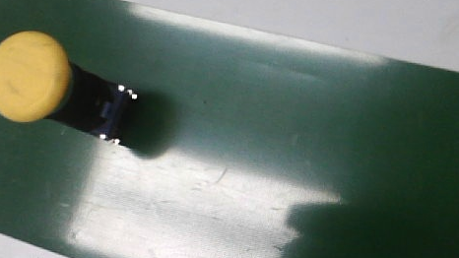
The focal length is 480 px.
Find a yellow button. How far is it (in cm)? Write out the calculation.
Location: (28, 70)
Edges: (27, 32), (27, 121)
Span in pixels = 121 - 32 = 89 px
Real span ≈ 3.7 cm
Depth = focal length * real span / span in pixels = 480 * 3.7 / 89 = 20.0 cm
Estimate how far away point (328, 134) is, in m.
0.243
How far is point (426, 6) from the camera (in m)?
0.305
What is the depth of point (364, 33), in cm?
31.2
